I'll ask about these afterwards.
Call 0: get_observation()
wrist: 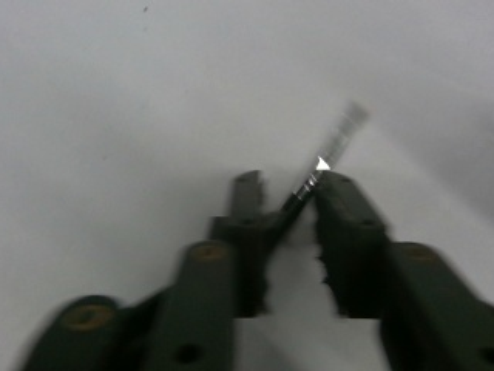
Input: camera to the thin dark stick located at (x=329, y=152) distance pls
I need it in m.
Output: 0.111m
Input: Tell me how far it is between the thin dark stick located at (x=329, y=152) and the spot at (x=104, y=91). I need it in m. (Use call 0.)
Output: 0.079m
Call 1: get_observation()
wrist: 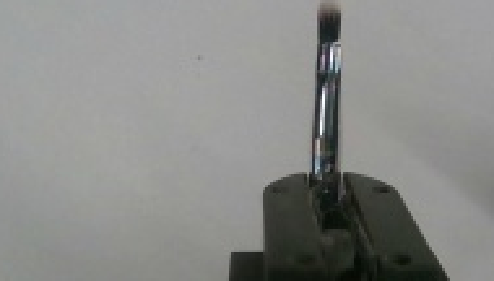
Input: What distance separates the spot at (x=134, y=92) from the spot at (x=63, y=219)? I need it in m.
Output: 0.051m
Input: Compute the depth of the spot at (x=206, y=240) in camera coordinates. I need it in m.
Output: 0.185m
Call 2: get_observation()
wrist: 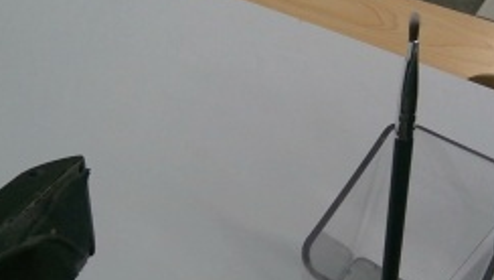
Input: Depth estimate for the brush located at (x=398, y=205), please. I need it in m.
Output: 0.143m
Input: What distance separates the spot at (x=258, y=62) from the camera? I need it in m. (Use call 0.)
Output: 0.113m
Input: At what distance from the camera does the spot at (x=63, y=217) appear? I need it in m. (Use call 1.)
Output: 0.195m
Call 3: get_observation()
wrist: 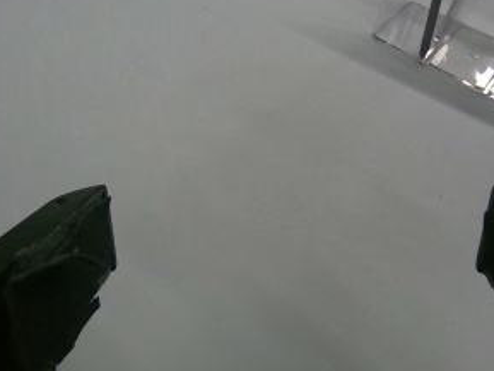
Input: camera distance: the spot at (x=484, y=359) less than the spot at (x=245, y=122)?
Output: yes
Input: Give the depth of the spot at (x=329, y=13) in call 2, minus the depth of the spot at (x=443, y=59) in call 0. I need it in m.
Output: 0.270m
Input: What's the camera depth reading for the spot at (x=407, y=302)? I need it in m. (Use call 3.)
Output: 0.165m
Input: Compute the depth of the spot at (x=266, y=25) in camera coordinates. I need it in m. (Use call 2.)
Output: 0.340m
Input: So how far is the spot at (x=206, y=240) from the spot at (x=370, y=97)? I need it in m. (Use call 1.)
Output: 0.073m
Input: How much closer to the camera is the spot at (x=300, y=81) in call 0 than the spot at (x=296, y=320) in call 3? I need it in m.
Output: 0.051m
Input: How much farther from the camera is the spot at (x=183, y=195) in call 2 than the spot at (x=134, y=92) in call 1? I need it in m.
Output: 0.044m
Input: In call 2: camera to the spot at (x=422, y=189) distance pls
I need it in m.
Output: 0.160m
